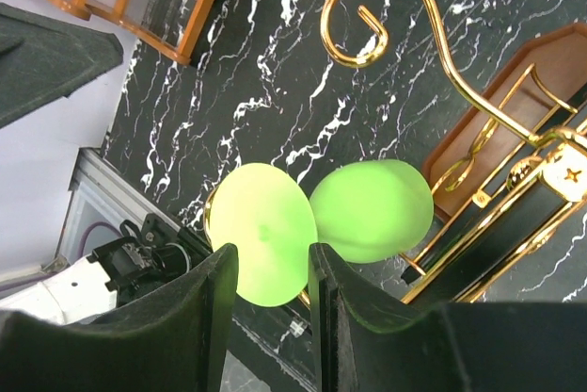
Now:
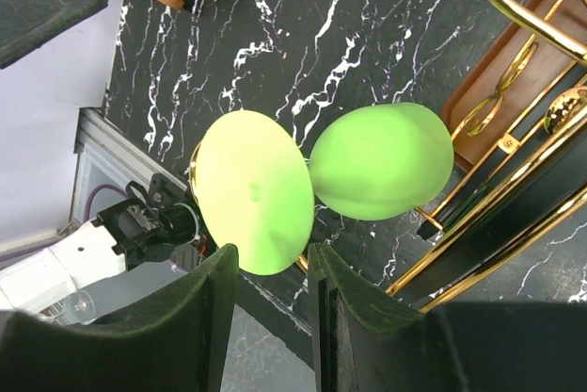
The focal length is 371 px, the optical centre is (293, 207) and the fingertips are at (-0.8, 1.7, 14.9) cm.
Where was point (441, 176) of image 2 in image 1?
[423, 225]
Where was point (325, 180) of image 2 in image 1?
[322, 225]
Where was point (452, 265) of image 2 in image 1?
[432, 299]
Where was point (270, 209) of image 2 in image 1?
[276, 249]
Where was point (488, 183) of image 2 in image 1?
[463, 232]
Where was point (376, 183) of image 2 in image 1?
[367, 229]
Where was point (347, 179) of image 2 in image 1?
[341, 225]
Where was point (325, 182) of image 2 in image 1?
[322, 226]
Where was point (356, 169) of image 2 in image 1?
[349, 216]
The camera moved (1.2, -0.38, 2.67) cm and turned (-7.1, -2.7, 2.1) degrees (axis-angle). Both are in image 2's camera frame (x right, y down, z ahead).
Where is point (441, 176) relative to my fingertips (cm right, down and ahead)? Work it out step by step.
Same point in image 1: (423, 225)
Lens distortion: small
Without the rotation = (423, 225) rotated by (7.1, 2.7, -2.1) degrees = (443, 174)
Shift in x = 443 - 441 = 2 px, too small to triangulate
Depth by eye ≈ 27.1 cm
Right of the camera = (x - centre x) × depth / focal length = (441 - 293) × 27.1 / 371 = 10.8 cm
Down from the camera = (y - centre y) × depth / focal length = (176 - 207) × 27.1 / 371 = -2.3 cm
From the fingertips = (right, down, depth) - fingertips = (10.8, -2.3, 27.1) - (-0.8, 1.7, 14.9) = (11.6, -4.0, 12.2) cm
Between the fingers? no
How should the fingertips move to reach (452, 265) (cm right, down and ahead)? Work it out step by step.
Same point in image 1: (432, 299)
Lens distortion: small, but the point shifts too little to triangulate reliably
Depth by eye ≈ 13.2 cm
Right of the camera = (x - centre x) × depth / focal length = (452 - 293) × 13.2 / 371 = 5.7 cm
Down from the camera = (y - centre y) × depth / focal length = (265 - 207) × 13.2 / 371 = 2.1 cm
From the fingertips = (right, down, depth) - fingertips = (5.7, 2.1, 13.2) - (-0.8, 1.7, 14.9) = (6.5, 0.4, -1.7) cm
Between the fingers? no
